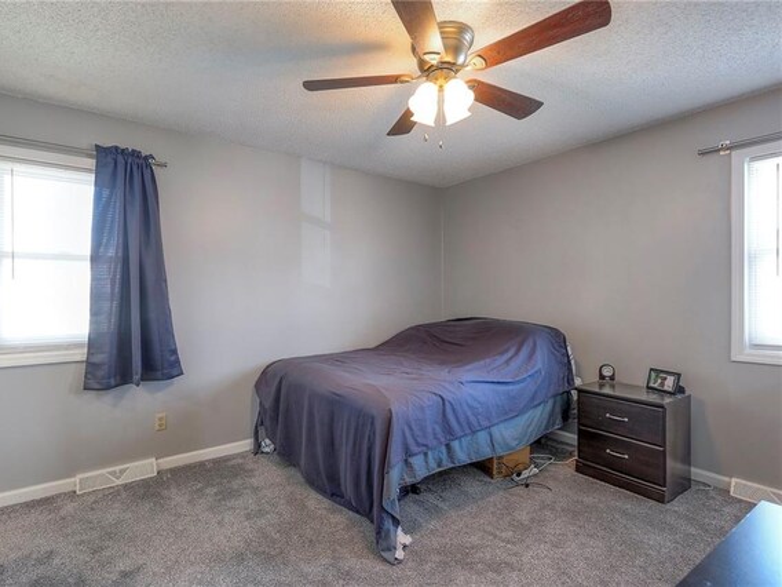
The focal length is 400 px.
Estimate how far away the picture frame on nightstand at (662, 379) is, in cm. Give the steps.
Endpoints: (645, 383), (683, 390)
Actual size ≈ 25.5 cm
Size in pixels = √((683 − 645)² + (390 − 383)²) = 39 px
Depth = focal length × actual size / size in pixels = 400 × 25.5 / 39 = 261.5 cm
